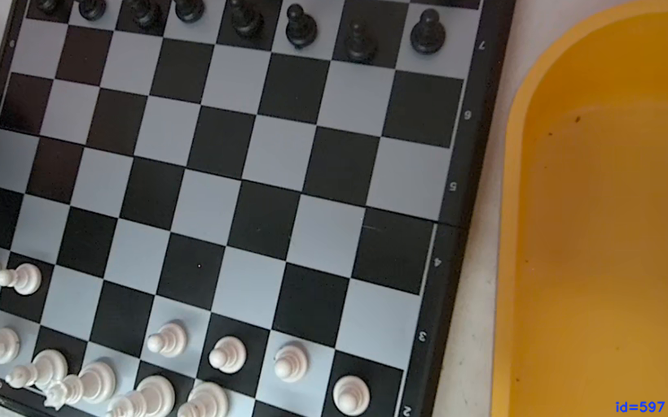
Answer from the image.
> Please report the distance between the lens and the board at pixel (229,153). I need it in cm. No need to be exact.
28 centimeters
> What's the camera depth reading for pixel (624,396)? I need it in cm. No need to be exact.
25 centimeters
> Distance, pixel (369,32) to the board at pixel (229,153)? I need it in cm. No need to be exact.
9 centimeters
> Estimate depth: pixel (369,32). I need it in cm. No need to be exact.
27 centimeters
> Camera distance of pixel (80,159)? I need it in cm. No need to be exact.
29 centimeters
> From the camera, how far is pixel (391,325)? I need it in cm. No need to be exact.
26 centimeters
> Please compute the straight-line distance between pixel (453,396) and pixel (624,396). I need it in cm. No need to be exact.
7 centimeters
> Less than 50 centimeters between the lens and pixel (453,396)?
yep
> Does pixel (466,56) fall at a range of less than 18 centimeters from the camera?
nope
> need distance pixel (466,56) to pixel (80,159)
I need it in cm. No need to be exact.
21 centimeters
